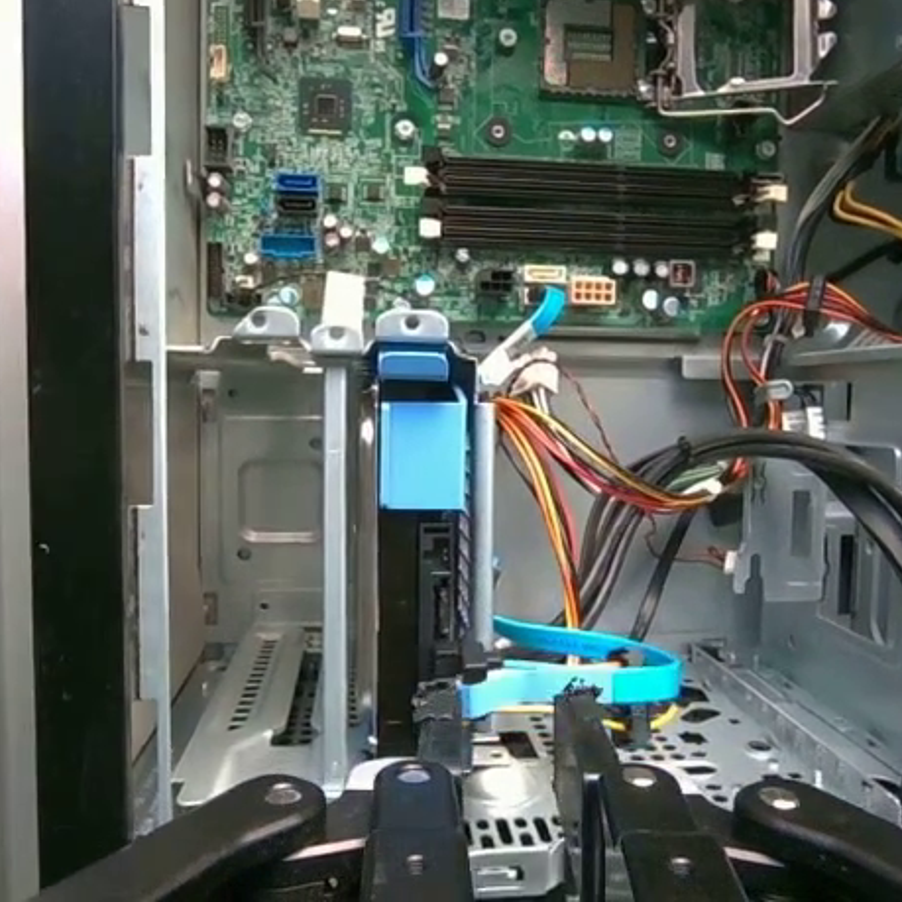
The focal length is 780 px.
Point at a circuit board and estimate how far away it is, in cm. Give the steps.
Position in the image: (338, 95)
Endpoints: (207, 136), (775, 147)
Size in the image = √((775 − 207)² + (147 − 136)²) = 568 px
Real size ≈ 24.2 cm
Distance from the camera = focal length × real size / size in the image = 780 × 24.2 / 568 = 33.2 cm
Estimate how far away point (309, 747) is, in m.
0.23
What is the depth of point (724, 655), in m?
0.36
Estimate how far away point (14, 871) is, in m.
0.34
